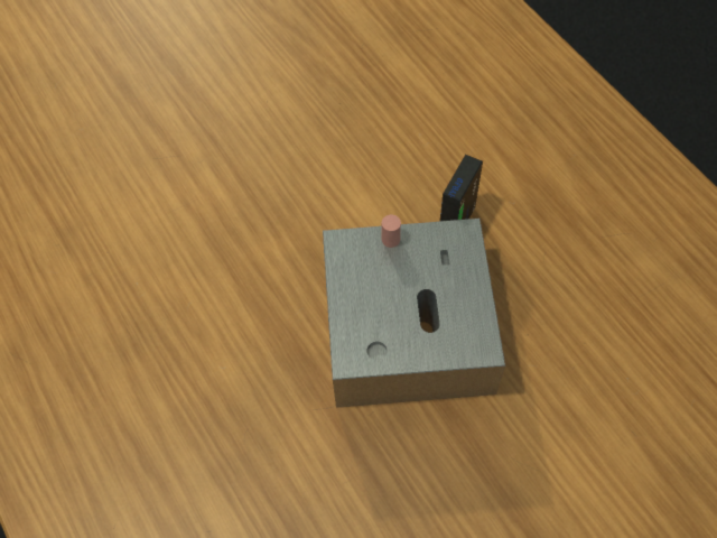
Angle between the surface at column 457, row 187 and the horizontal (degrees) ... 0
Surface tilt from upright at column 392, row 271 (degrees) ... 90
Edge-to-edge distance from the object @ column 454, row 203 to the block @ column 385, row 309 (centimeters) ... 0.7
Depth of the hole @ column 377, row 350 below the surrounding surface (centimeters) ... 0.4
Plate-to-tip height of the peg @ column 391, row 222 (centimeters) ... 1.9
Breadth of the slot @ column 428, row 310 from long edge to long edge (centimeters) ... 1.1
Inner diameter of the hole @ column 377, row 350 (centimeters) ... 1.2
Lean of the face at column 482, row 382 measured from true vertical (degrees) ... 0
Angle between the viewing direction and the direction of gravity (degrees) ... 30
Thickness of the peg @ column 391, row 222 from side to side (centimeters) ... 1.1
